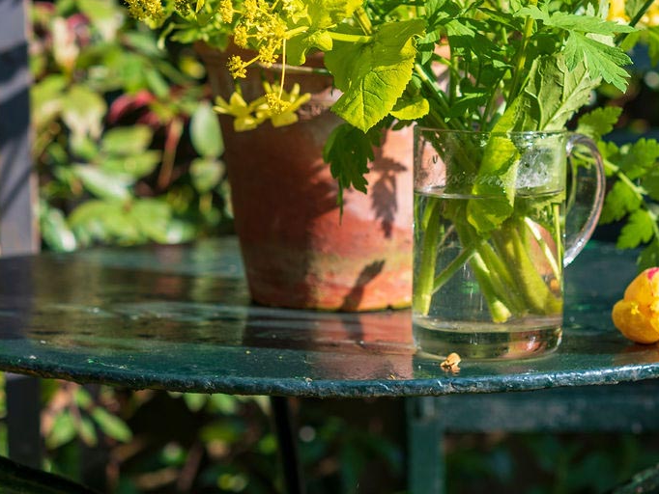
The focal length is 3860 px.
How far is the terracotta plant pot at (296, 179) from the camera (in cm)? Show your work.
Endpoints: (316, 69), (316, 309)
Real size ~ 15.8 cm
Apparent size = 309 - 69 = 240 px
Distance = focal length * real size / apparent size = 3860 * 15.8 / 240 = 254.1 cm
